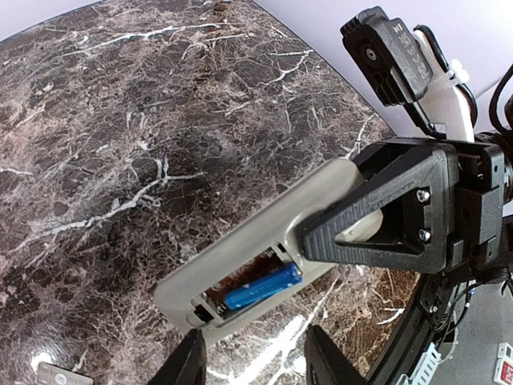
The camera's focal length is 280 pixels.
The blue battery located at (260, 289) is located 0.038 m from the end effector's fingertips.
